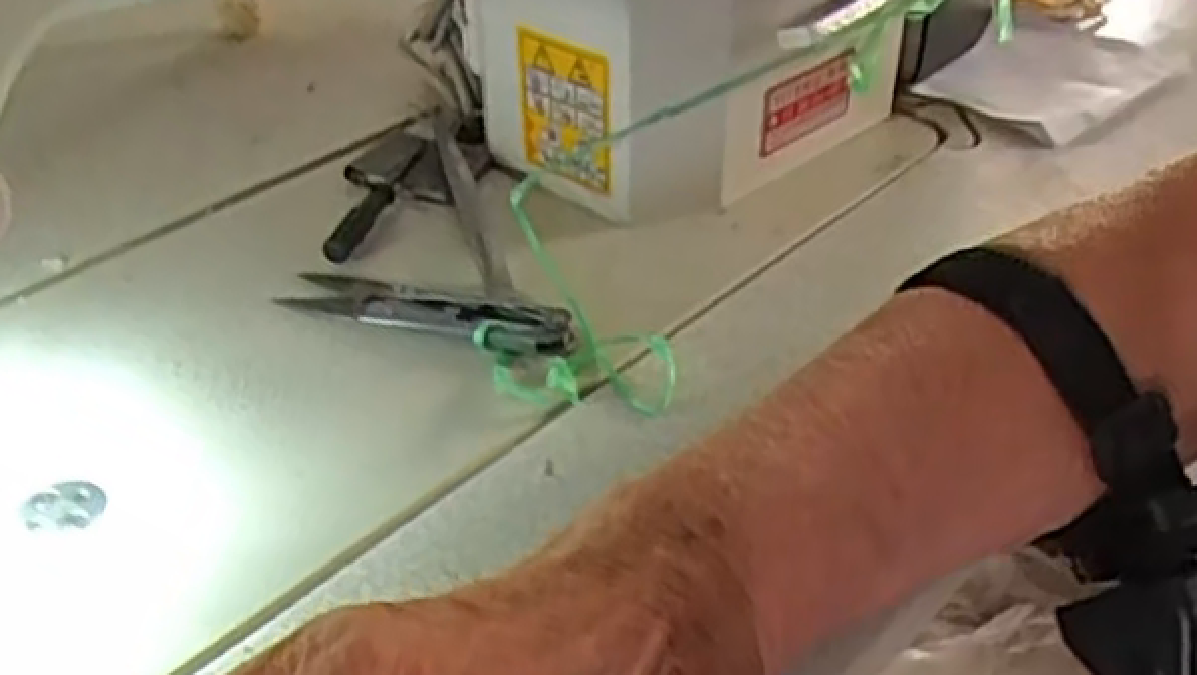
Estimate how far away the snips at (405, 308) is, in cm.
39.2
